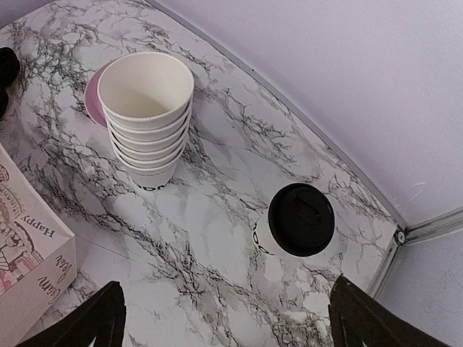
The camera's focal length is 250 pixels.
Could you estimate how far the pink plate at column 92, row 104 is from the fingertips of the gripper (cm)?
41.2

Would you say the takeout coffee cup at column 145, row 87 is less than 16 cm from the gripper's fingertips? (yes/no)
no

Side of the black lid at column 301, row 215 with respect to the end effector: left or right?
right

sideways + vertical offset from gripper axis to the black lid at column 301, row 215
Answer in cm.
right: 8.6, then down: 7.6

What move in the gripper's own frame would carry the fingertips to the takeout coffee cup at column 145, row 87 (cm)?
left: 8.4, then up: 6.1, then forward: 19.6

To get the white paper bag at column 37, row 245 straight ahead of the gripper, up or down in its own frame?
down

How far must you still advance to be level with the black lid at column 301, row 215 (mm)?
161

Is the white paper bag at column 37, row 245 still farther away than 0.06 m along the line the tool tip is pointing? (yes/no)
yes

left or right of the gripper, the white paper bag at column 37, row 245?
left

